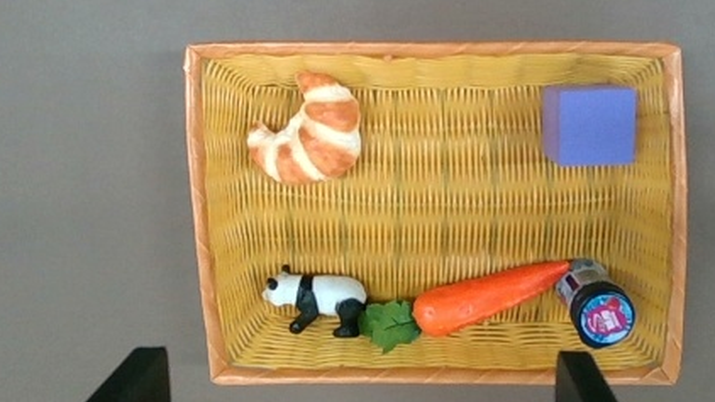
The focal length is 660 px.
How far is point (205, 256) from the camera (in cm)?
53.6
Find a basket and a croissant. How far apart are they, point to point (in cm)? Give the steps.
Basket: pixel (453, 194), depth ≈ 58.9 cm
Croissant: pixel (317, 146), depth ≈ 53.8 cm
Offset across the image ≈ 12.2 cm
Depth offset = 58.9 - 53.8 = 5.1 cm
Straight-line distance = √(offset across the image² + depth offset²) = √(12.2² + 5.1²) = 13.2 cm
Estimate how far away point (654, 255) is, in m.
0.550
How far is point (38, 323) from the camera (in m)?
0.610
